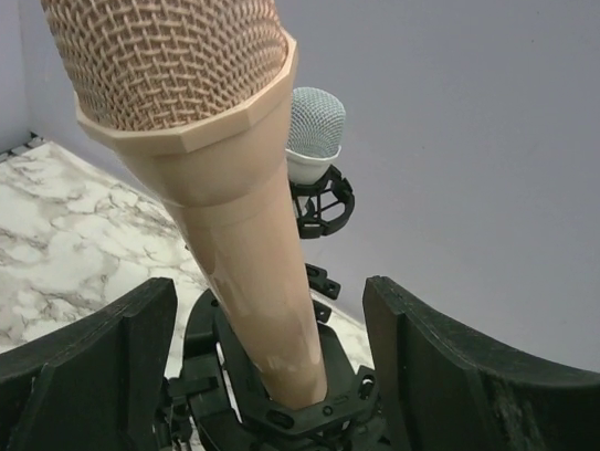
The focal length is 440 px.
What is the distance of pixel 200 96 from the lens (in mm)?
80

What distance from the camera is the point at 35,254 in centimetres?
52.5

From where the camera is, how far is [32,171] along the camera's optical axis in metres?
0.62

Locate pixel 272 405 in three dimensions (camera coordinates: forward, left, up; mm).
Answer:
(172, 11, -72)

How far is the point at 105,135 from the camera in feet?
0.28

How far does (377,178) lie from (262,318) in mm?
395

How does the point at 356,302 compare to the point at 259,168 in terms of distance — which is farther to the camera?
the point at 356,302

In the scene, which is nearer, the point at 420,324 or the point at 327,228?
the point at 420,324

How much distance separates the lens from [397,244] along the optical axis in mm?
549

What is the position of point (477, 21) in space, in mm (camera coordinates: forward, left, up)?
(394, -160, 183)

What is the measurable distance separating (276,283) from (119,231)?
52.6 centimetres

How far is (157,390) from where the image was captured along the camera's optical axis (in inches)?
4.86

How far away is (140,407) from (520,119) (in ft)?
1.40

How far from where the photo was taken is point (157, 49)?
0.07 meters

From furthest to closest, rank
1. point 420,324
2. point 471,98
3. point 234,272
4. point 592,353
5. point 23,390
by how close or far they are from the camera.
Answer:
point 592,353 > point 471,98 > point 234,272 > point 420,324 > point 23,390

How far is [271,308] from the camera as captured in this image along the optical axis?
139mm

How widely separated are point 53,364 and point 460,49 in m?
0.43

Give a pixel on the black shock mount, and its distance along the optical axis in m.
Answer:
[295, 417], 0.169 m
